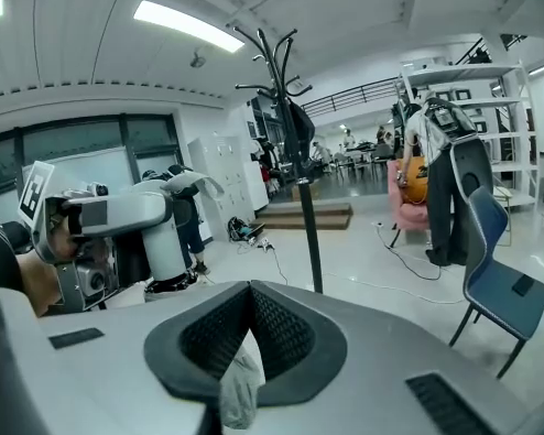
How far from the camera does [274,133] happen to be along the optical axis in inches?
218.92

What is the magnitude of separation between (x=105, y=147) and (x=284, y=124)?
2825 mm

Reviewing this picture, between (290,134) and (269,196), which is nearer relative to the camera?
(290,134)

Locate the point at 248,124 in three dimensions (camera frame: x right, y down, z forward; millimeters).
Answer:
(-587, -2449, 3960)

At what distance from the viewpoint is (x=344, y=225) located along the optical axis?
238.9 cm

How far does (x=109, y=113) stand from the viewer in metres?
1.54

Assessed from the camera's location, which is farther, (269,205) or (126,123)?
(269,205)

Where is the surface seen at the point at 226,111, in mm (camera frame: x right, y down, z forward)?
(-1020, -2460, 3304)

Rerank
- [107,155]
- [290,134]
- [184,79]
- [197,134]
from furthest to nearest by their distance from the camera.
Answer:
1. [197,134]
2. [184,79]
3. [107,155]
4. [290,134]

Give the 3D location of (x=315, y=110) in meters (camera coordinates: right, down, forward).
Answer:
(1.644, -3.746, 5.193)

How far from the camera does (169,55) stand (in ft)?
4.22

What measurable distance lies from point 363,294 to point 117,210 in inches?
61.07

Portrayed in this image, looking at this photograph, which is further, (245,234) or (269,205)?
(269,205)

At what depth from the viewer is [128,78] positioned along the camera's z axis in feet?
4.32

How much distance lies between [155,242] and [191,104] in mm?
3514

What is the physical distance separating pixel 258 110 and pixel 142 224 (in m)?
5.77

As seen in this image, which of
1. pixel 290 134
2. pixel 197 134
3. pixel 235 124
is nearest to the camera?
pixel 290 134

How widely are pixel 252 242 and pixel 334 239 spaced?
116.5cm

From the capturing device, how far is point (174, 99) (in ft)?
7.07

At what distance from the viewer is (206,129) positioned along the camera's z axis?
288.0 centimetres

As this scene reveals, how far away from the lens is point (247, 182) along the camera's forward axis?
3.27m

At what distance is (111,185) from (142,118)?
131.4 cm

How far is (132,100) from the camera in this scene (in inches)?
63.30
